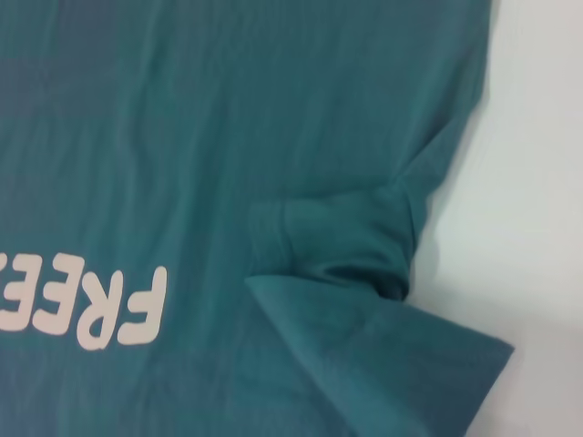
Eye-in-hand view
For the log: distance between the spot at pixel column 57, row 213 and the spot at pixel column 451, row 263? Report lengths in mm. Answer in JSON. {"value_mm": 282}
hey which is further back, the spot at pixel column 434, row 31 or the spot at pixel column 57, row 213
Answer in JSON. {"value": "spot at pixel column 57, row 213"}
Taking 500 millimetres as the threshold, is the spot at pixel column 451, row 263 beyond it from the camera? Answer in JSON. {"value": false}
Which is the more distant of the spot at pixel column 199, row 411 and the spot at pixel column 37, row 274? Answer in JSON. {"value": "spot at pixel column 37, row 274"}
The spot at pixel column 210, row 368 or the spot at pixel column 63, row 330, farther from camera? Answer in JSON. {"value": "spot at pixel column 63, row 330"}
